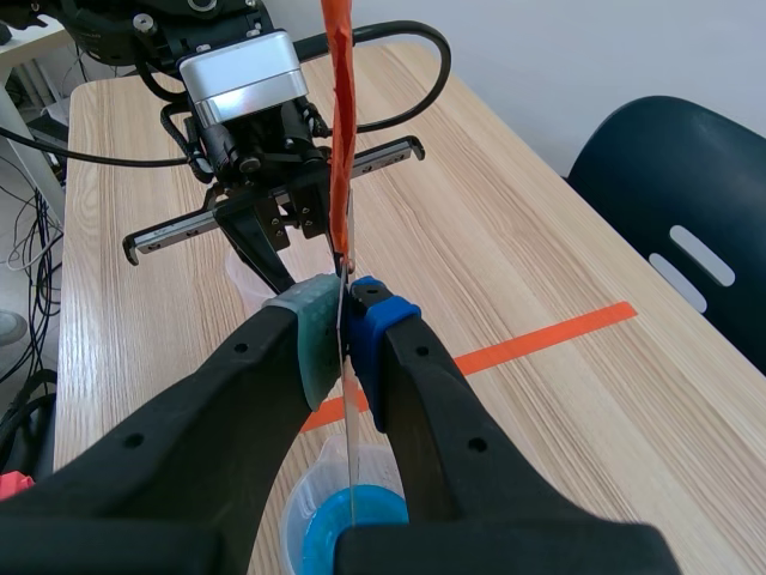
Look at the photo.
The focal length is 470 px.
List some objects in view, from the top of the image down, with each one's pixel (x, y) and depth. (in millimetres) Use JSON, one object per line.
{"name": "dark blue chair", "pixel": [682, 182], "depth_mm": 607}
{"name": "orange tape strip", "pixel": [330, 411], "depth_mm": 389}
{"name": "clear plastic cup", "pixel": [328, 476], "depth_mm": 355}
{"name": "blue round lid", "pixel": [375, 504], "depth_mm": 311}

